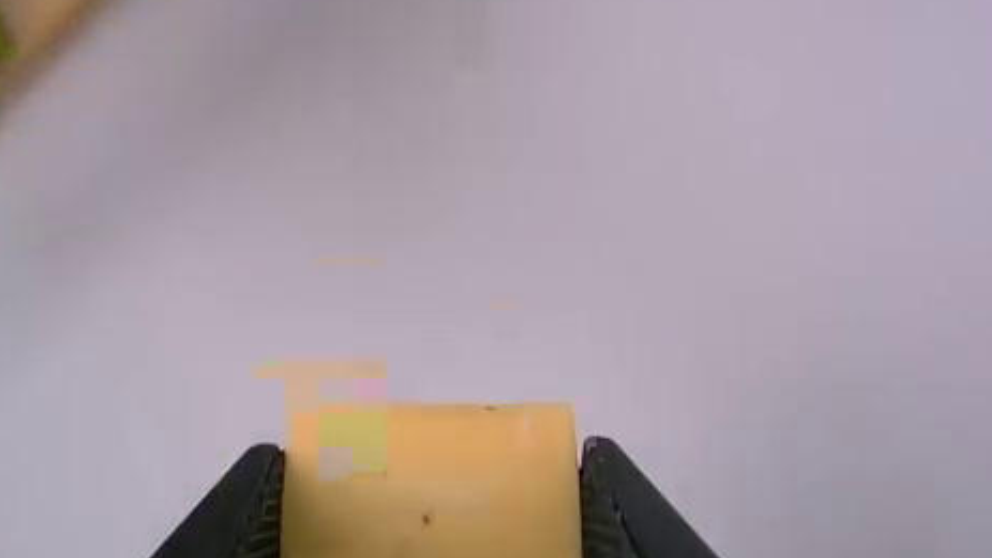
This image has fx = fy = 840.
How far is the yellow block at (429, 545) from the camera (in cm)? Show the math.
Actual size ≈ 3.0 cm
Opposite edges: (283, 545), (580, 545)
Size in the image = 580 - 283 = 297 px
Depth = focal length * actual size / size in the image = 840 * 3.0 / 297 = 8.5 cm
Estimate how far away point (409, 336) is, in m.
0.309
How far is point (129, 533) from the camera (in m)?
0.326
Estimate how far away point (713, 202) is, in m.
0.282
